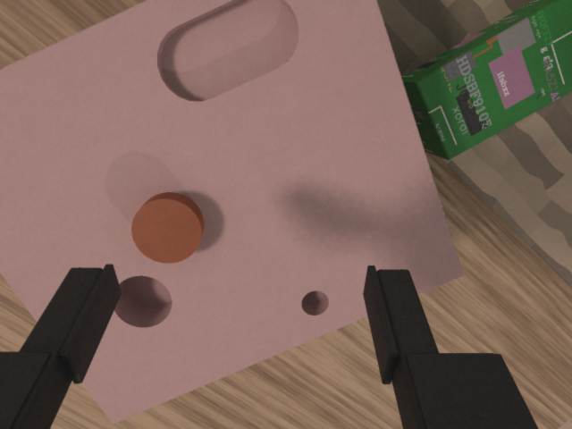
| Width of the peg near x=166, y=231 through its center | 2.7 cm |
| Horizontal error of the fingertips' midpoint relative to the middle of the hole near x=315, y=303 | 5.8 cm |
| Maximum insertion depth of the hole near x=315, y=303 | 1.1 cm |
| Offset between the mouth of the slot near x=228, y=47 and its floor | 0.7 cm |
